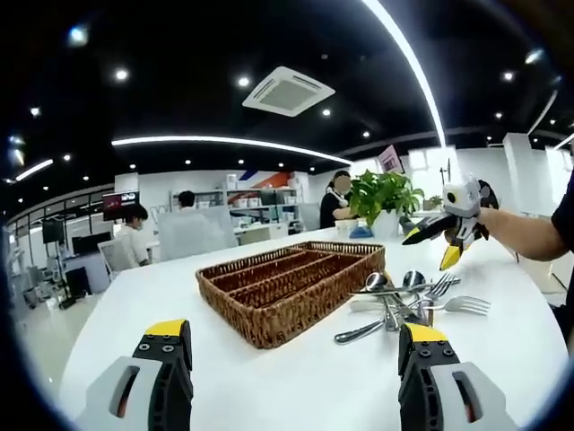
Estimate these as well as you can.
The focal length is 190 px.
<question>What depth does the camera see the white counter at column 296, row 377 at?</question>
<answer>approximately 13 cm</answer>
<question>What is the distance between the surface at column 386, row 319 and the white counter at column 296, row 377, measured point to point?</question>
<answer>approximately 13 cm</answer>
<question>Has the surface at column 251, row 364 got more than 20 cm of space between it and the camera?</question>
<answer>no</answer>
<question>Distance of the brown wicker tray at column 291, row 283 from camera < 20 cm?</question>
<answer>no</answer>
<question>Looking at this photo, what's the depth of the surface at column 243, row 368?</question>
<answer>approximately 14 cm</answer>
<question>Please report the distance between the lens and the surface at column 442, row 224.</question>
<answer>approximately 29 cm</answer>
